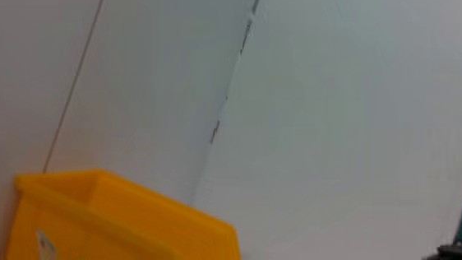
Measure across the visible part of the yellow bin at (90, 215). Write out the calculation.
True size ≈ 19.3 cm
Edges: (16, 215), (206, 215)
Size in pixels = 206 - 16 = 190 px
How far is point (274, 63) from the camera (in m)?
0.86
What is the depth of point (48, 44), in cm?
46.6
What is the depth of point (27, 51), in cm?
44.8
